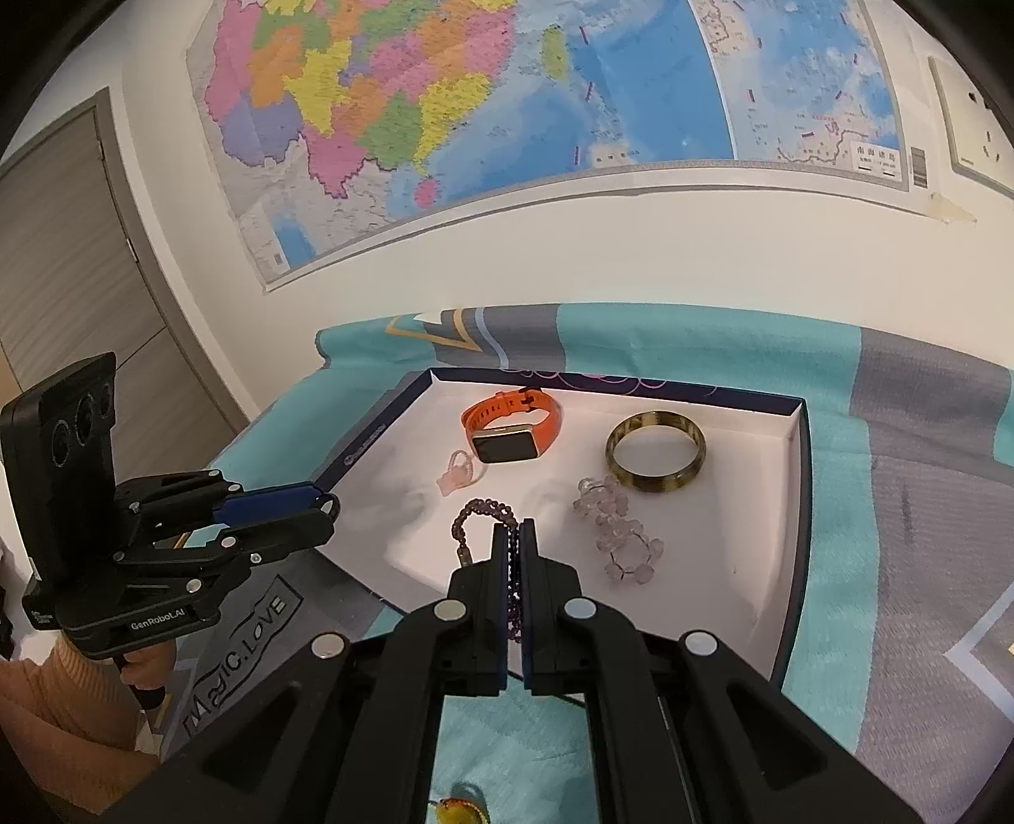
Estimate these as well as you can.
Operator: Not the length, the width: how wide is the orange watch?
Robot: To grasp the orange watch, the gripper must open about 0.065 m.
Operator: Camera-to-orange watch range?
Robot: In camera coordinates, the orange watch has a depth of 0.247 m.
